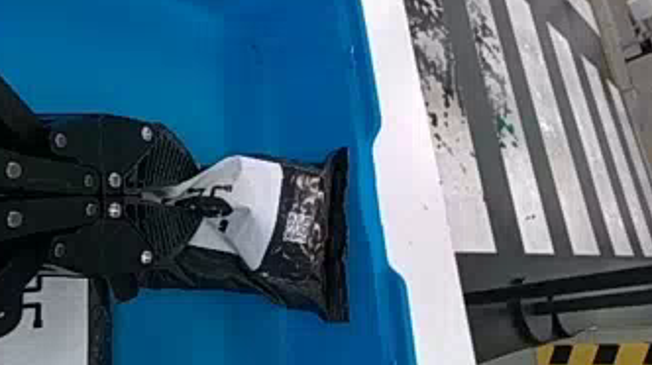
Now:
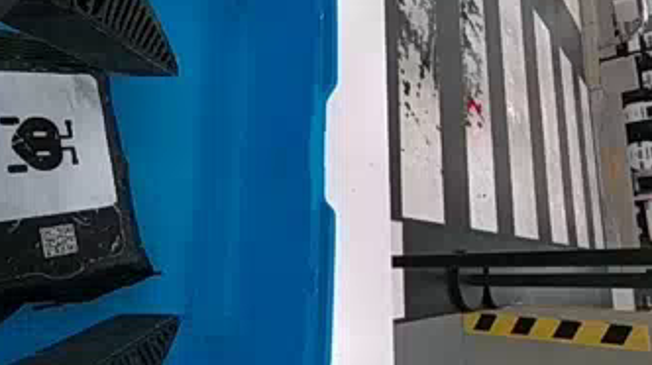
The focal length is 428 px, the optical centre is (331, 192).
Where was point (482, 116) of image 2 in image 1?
[515, 135]
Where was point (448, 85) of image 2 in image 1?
[475, 109]
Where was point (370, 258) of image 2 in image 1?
[442, 317]
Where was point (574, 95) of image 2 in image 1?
[606, 99]
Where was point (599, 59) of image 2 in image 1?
[625, 60]
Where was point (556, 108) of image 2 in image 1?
[590, 116]
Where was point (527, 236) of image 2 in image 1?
[587, 253]
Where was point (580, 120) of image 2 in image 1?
[618, 124]
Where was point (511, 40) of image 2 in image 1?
[530, 55]
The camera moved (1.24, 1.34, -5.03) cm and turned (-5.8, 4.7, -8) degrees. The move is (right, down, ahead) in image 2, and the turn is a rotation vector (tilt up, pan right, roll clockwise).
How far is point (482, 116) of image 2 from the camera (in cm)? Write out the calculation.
Same point in image 1: (515, 135)
Lens distortion: small
With the camera's turn undone = (515, 135) rotated by (5.8, -4.7, 8) degrees = (486, 116)
Parallax in x = 486 - 482 = 4 px, too small to triangulate
Depth ~ 270.1 cm
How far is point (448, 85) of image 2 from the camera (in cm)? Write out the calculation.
Same point in image 1: (475, 109)
Lens distortion: small
With the camera's turn undone = (475, 109) rotated by (5.8, -4.7, 8) degrees = (453, 84)
Parallax in x = 453 - 448 = 5 px, too small to triangulate
Depth ~ 237.8 cm
